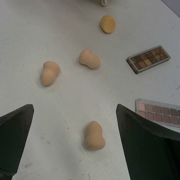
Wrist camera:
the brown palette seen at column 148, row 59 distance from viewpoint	0.412 m
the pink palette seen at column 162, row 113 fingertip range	0.287 m
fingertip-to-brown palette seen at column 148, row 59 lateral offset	Right by 0.195 m
